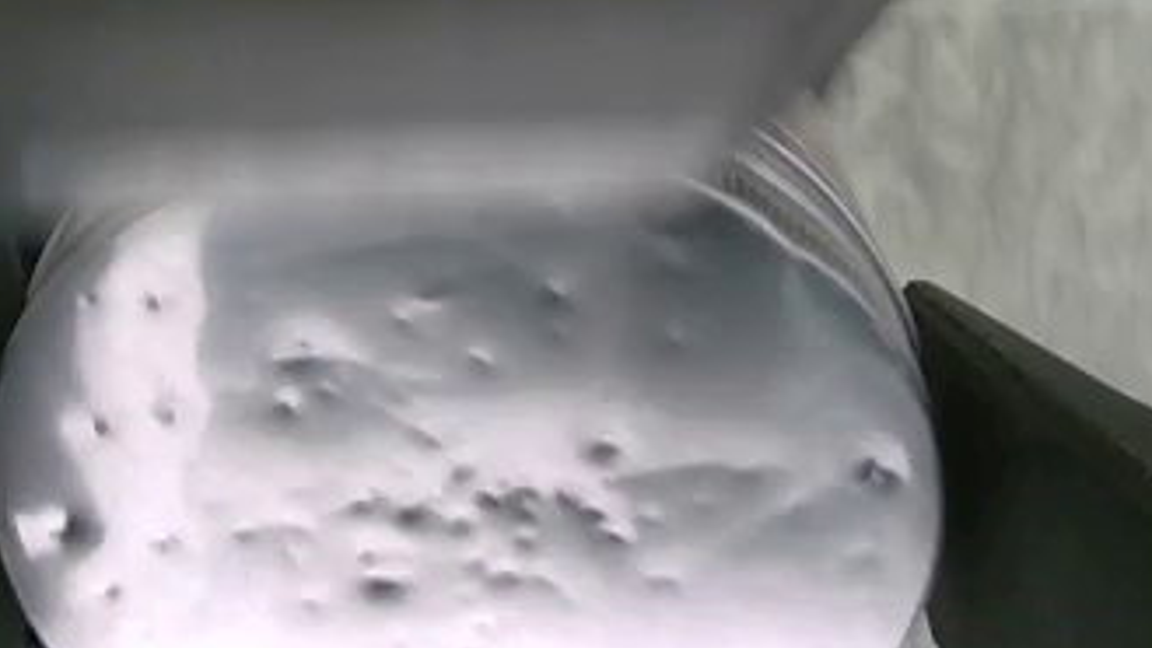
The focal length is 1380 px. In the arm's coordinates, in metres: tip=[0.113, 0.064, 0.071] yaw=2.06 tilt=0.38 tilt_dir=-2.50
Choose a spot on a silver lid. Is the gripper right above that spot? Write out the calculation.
Silver lid: at (484, 534)
Where the gripper would land: (476, 313)
Offset right in the picture ≈ 0.004 m
Offset up in the picture ≈ 0.003 m
Picture right, in the arm's axes = (cos(yaw), sin(yaw)) = (cos(2.06), sin(2.06)) = (-0.470, 0.883)
Picture up, in the arm's axes = (-sin(yaw), cos(yaw)) = (-0.883, -0.470)
Move = offset right × picture right + offset up × picture up = 0.004 × (-0.470, 0.883) + 0.003 × (-0.883, -0.470) = (-0.005, 0.002) m
New position = tip + move = (0.113, 0.064) + (-0.005, 0.002) = (0.108, 0.066) m
Distance to move = √((-0.005)² + 0.002²) = 0.005 m
Lined up (within 0.02 m)? 0.005 < 0.02, so yes
